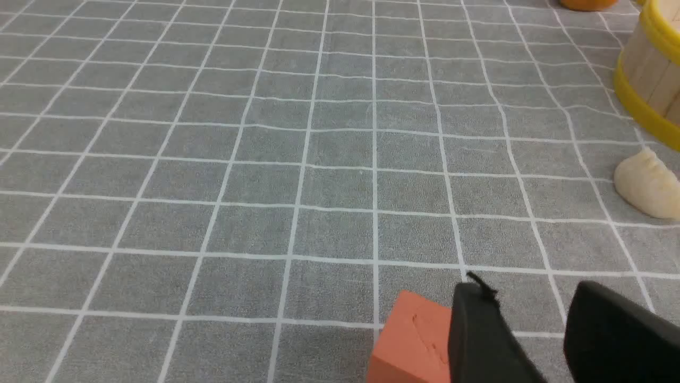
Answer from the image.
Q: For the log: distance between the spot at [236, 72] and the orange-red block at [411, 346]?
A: Just about 28.2cm.
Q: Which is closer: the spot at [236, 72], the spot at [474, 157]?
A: The spot at [474, 157].
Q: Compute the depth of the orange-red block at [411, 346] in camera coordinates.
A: It's 19.3cm away.
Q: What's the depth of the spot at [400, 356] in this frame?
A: The spot at [400, 356] sits about 19.0cm away.
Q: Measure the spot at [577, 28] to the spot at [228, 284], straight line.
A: Just about 45.3cm.
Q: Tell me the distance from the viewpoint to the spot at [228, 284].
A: Its depth is about 24.6cm.
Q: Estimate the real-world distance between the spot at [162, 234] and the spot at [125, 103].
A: Best guess: 13.7cm.
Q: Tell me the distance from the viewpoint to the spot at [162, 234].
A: Around 26.7cm.
